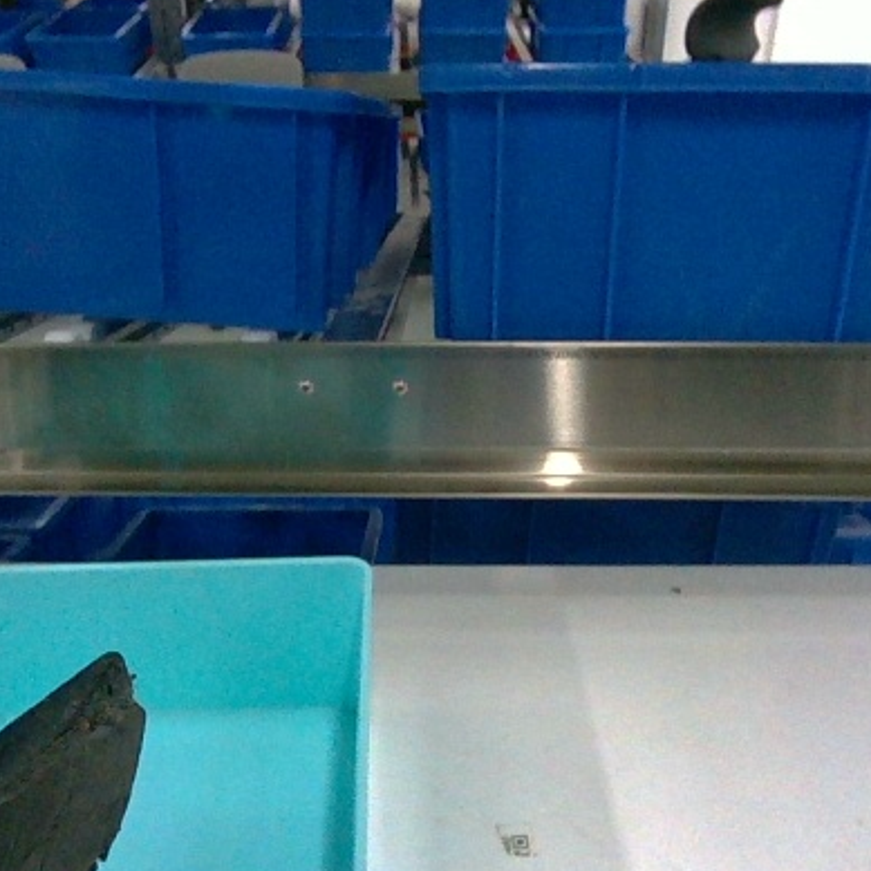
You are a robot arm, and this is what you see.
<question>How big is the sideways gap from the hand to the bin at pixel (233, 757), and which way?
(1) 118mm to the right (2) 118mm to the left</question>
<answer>2</answer>
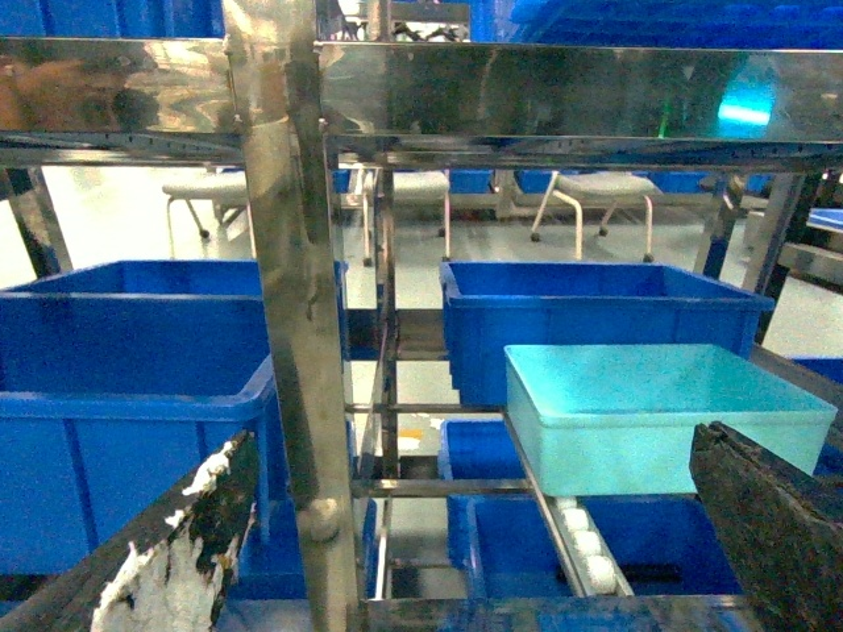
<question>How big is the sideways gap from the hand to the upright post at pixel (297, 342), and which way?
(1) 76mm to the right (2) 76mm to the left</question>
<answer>2</answer>
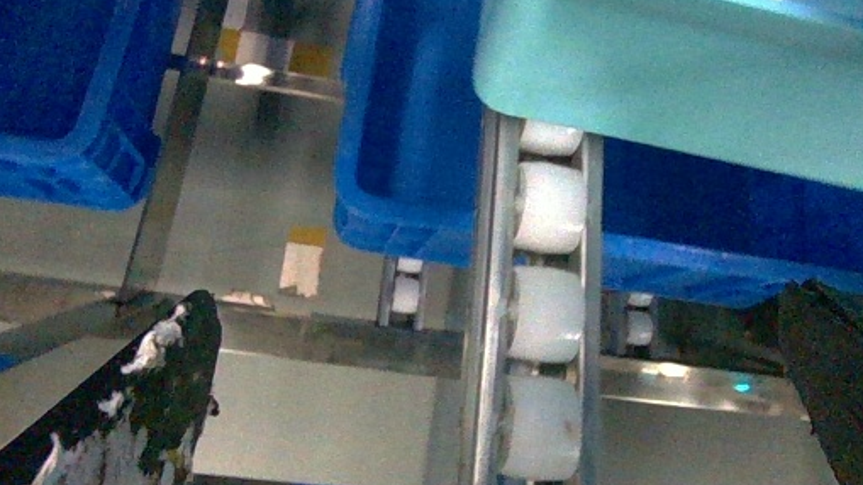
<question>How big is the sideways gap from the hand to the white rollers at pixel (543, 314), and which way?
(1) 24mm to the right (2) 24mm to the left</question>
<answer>1</answer>
